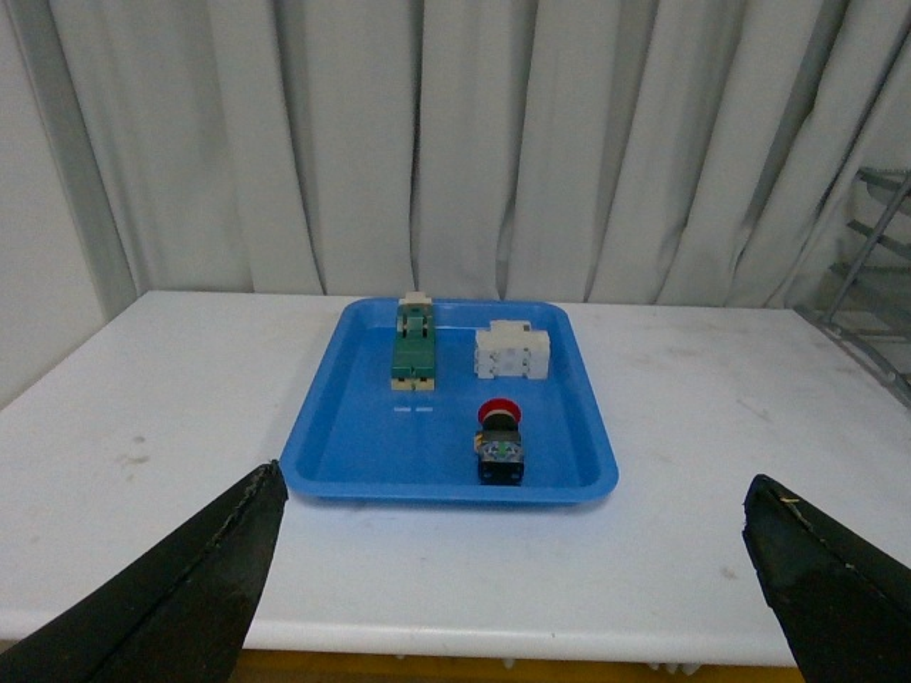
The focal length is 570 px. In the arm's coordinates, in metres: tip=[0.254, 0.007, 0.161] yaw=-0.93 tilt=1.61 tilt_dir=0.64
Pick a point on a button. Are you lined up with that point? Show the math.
Button: pixel (500, 441)
Where the gripper would land if lowered straight down: below the image
Gap right in the image ≈ 0.035 m
Gap up in the image ≈ 0.296 m
Image right, in the arm's axes = (cos(yaw), sin(yaw)) = (cos(-0.93), sin(-0.93)) = (0.598, -0.802)
Image up, in the arm's axes = (-sin(yaw), cos(yaw)) = (0.802, 0.598)
Move = gap right × image right + gap up × image up = 0.035 × (0.598, -0.802) + 0.296 × (0.802, 0.598) = (0.258, 0.149) m
Target = tip + move = (0.254, 0.007) + (0.258, 0.149) = (0.512, 0.156) m
Distance to move = √(0.258² + 0.149²) = 0.298 m
Lined up (within 0.02 m)? 0.298 ≥ 0.02, so no
